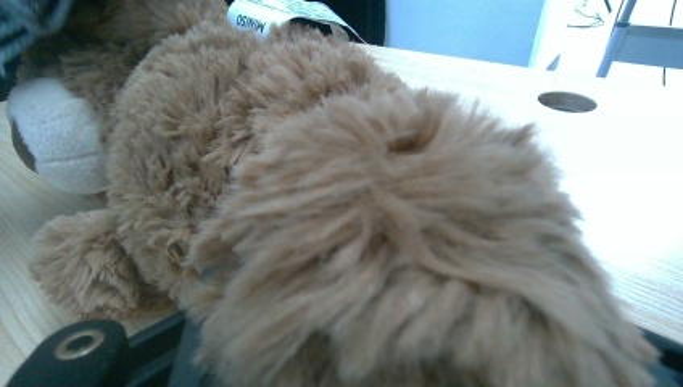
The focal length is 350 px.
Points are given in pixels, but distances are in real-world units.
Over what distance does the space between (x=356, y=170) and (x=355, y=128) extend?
0.035ft

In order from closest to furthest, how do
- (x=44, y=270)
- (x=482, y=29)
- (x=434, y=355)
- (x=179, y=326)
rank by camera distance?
(x=434, y=355) → (x=179, y=326) → (x=44, y=270) → (x=482, y=29)

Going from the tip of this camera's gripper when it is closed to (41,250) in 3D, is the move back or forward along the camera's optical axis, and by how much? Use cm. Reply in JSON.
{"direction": "forward", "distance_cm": 2.7}

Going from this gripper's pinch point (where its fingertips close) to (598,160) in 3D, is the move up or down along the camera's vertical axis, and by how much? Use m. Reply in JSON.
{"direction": "up", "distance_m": 0.031}

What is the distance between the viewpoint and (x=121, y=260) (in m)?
0.143

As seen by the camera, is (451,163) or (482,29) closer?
(451,163)

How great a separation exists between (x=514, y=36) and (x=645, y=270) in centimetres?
160.6

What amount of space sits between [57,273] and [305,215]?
0.132 m

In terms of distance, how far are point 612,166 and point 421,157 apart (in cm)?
25.3

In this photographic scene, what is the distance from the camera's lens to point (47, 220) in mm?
234

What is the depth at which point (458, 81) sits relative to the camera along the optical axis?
1.290 feet

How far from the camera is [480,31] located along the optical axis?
59.83 inches

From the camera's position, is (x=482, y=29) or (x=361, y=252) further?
(x=482, y=29)

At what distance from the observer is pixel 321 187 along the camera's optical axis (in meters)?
0.067

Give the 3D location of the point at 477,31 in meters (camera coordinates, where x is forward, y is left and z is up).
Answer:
(1.522, -0.597, 0.707)

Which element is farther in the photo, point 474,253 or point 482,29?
point 482,29

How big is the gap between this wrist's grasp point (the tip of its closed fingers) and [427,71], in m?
0.360

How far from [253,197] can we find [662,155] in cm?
31.6

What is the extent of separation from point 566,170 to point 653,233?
0.218 feet

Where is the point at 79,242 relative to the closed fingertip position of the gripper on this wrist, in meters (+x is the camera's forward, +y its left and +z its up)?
(0.027, 0.114, -0.013)

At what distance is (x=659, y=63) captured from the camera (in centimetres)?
126.5

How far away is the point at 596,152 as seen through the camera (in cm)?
26.4

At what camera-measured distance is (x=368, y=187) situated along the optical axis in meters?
0.066

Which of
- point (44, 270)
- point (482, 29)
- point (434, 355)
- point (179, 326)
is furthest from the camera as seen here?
point (482, 29)

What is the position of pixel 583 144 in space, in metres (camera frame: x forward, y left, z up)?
(0.275, -0.192, 0.039)

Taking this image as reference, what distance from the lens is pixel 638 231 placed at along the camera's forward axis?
0.648ft

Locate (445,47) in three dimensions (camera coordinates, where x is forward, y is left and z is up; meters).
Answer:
(1.595, -0.477, 0.665)
